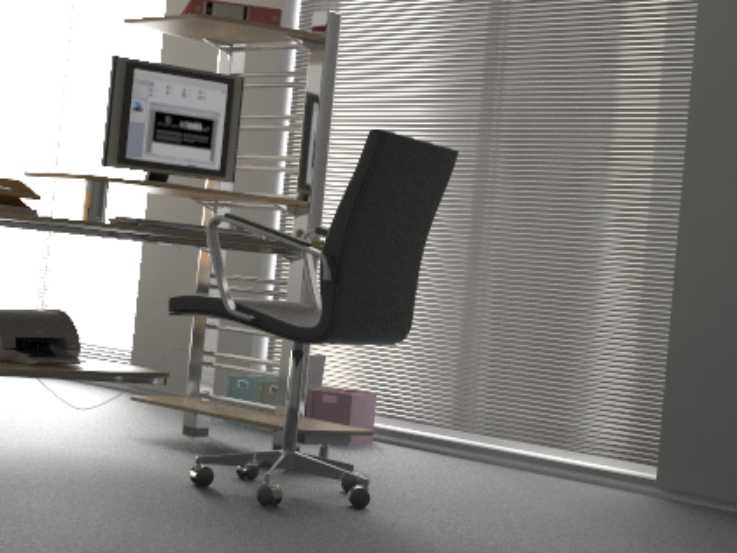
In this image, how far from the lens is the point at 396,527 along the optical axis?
4127 mm

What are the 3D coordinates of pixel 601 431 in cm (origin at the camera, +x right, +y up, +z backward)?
(83, -55, -569)

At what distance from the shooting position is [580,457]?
582 cm

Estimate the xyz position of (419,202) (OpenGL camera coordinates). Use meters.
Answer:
(0.14, 0.21, -4.49)

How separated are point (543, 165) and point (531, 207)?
165mm

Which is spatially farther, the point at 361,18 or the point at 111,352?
the point at 111,352

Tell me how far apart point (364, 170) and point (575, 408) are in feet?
6.26

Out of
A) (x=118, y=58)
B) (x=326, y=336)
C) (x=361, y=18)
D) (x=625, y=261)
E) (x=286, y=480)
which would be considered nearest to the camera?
(x=326, y=336)

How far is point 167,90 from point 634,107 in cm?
169

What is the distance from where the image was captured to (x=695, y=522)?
4876 mm

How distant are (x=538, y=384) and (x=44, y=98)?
3.55m

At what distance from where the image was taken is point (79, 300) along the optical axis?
7.86 metres

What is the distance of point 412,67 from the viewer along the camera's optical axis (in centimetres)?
636

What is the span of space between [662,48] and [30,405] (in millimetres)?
2813

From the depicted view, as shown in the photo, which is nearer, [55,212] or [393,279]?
[393,279]

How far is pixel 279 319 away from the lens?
4.30 m

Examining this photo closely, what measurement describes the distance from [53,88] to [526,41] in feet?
9.68

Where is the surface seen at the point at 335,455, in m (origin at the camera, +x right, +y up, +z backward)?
(-0.12, -0.64, -5.59)

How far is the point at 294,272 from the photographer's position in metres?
5.44

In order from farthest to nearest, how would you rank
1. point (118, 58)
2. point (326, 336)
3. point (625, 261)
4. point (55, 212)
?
point (55, 212) → point (625, 261) → point (118, 58) → point (326, 336)

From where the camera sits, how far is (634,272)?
563 centimetres

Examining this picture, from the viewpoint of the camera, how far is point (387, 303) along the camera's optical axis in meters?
4.48

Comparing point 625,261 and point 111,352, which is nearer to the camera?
point 625,261
